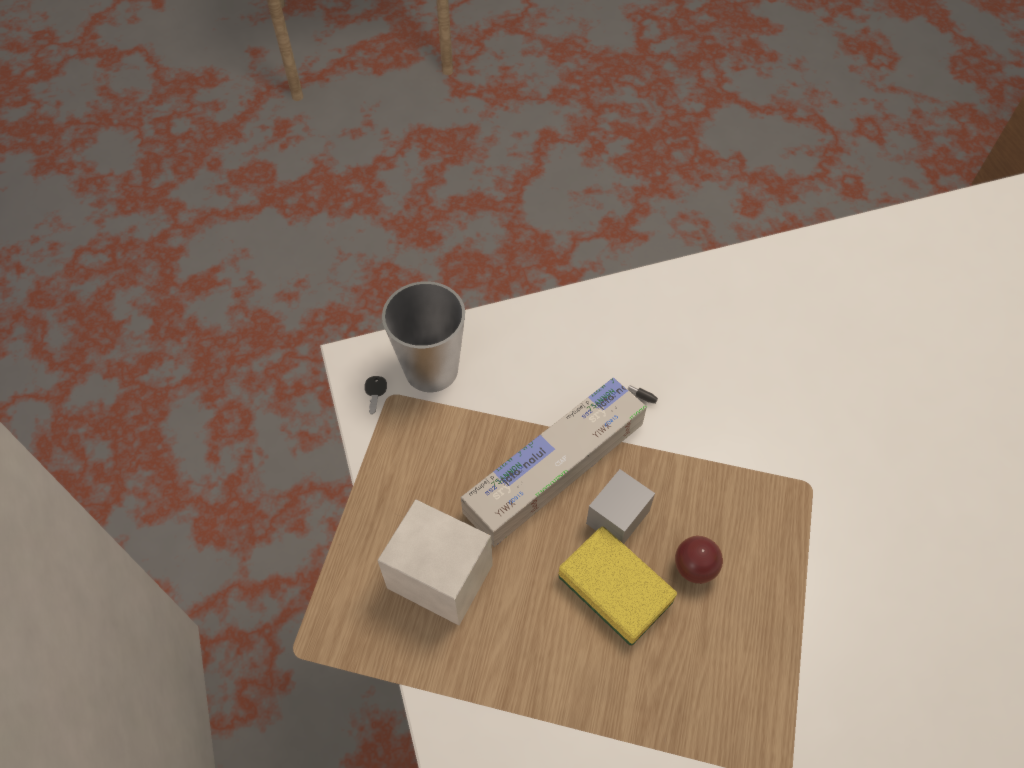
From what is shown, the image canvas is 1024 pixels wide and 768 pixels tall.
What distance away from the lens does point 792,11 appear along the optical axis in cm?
240.7

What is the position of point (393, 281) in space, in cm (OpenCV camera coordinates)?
(-25.3, -21.8, 191.7)

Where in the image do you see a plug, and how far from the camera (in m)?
(643, 394), 0.926 m

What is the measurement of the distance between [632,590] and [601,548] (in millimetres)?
47

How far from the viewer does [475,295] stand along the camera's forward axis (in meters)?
1.897

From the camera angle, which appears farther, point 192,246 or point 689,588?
point 192,246

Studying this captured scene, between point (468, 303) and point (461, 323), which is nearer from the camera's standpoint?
point (461, 323)

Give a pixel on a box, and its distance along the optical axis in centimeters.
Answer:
(436, 561), 76.4 centimeters

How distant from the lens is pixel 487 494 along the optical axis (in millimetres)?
835

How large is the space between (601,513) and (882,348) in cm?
38.2

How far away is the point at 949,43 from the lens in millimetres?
2335

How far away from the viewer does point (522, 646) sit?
79.7 centimetres

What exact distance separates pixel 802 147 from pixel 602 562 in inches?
63.81

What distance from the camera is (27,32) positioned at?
2.367 m

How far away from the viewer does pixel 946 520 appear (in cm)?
86.0

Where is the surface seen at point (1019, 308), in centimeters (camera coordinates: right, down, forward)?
(56.1, -8.4, 99.5)

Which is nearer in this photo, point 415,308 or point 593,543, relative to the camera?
point 593,543

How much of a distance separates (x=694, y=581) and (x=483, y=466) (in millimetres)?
231

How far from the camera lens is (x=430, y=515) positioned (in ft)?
2.581
